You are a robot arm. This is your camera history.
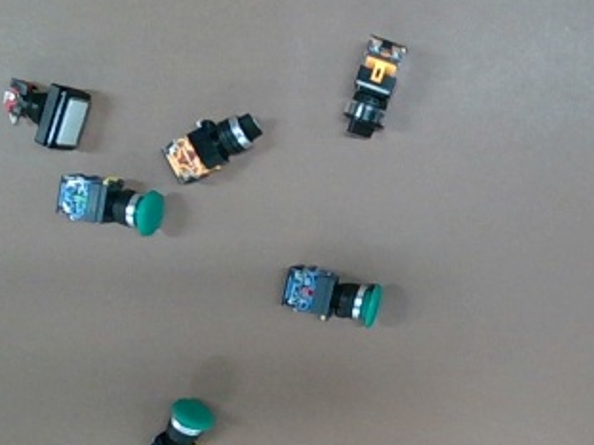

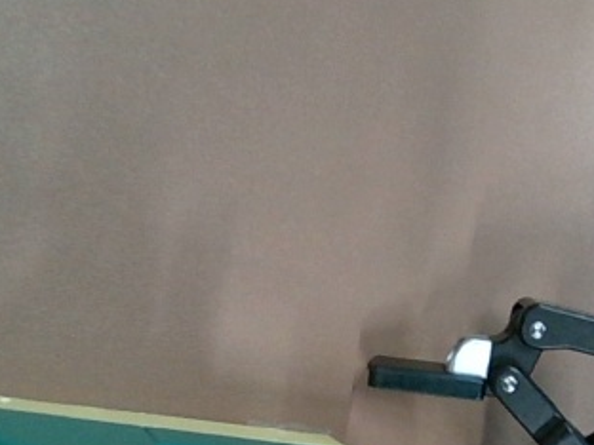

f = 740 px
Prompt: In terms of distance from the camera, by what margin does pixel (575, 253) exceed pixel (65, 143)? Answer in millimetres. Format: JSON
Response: {"value_mm": 81}

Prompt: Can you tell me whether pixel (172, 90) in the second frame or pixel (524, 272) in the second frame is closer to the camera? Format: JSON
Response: {"value": "pixel (172, 90) in the second frame"}

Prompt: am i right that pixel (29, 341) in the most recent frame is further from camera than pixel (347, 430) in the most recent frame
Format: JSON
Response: {"value": false}

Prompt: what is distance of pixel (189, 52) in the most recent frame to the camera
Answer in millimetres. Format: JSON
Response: {"value_mm": 223}

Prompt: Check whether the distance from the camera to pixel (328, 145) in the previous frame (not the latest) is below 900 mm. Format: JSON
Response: {"value": true}

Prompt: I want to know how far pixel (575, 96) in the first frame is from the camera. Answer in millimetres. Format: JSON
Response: {"value_mm": 583}

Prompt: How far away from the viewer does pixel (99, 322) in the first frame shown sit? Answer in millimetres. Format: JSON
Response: {"value_mm": 680}

